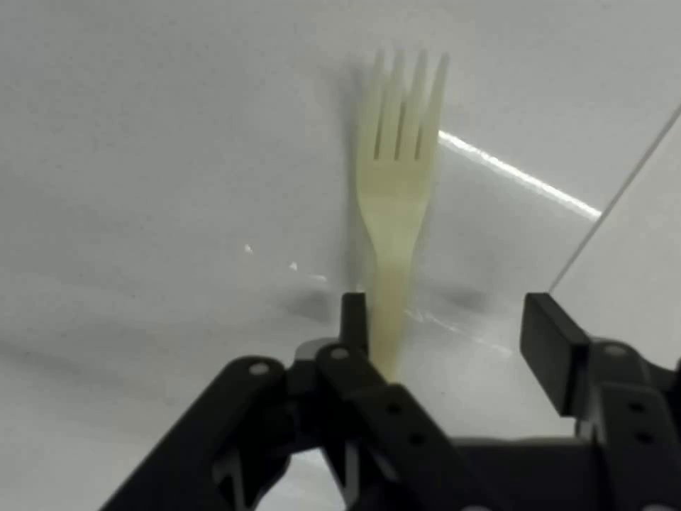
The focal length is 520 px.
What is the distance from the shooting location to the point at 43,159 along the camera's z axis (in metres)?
0.15

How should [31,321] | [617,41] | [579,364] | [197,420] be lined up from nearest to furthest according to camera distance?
1. [197,420]
2. [579,364]
3. [617,41]
4. [31,321]

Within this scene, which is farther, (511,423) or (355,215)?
(511,423)

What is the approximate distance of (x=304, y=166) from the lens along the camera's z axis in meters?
0.16

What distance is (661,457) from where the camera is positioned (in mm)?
81

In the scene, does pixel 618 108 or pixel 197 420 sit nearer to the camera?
pixel 197 420

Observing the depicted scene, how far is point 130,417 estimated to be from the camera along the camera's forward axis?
191 mm

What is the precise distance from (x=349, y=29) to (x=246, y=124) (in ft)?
0.13

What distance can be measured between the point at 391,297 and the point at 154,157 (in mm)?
84

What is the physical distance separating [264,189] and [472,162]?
65 millimetres

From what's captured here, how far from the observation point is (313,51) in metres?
0.15

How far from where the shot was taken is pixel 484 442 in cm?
9.6

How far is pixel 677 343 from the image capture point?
193 millimetres

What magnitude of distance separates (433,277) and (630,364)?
71 mm

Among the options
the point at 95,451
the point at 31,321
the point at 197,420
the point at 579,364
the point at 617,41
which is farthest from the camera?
the point at 95,451

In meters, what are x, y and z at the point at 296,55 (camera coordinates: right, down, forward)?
(-0.012, -0.056, 0.146)

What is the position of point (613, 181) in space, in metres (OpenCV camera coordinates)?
(0.088, -0.024, 0.166)

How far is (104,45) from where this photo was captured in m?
0.14

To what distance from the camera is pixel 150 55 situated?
5.66 inches

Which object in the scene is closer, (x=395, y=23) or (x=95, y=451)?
(x=395, y=23)

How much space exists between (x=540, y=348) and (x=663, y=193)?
0.07 metres

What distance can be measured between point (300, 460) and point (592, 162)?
149mm

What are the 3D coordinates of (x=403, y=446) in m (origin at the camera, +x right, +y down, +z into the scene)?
(0.010, 0.031, 0.085)
